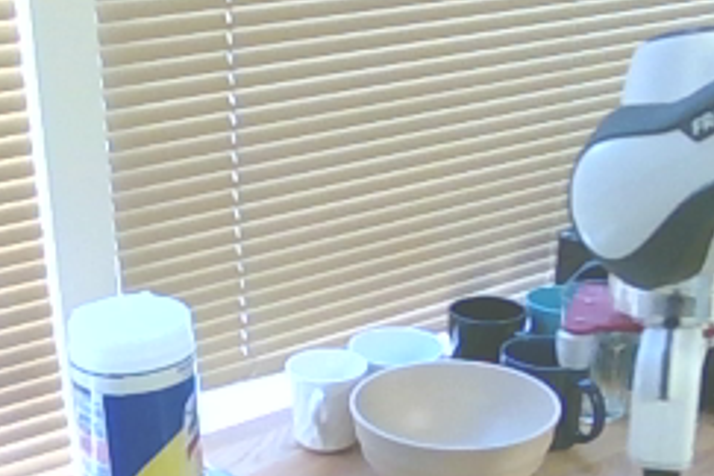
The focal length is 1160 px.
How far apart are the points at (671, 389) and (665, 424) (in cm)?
2.2
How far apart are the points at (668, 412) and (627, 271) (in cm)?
12.1
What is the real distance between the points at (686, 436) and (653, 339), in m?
0.061
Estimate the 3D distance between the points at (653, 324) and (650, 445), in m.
0.081
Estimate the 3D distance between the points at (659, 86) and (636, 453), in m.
0.220
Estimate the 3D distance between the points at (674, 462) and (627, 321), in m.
0.111
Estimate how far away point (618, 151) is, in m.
0.597
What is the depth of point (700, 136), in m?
0.549
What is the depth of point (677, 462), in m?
0.699
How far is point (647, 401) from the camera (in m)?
0.694
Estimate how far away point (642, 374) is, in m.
0.694
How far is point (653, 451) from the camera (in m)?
0.700
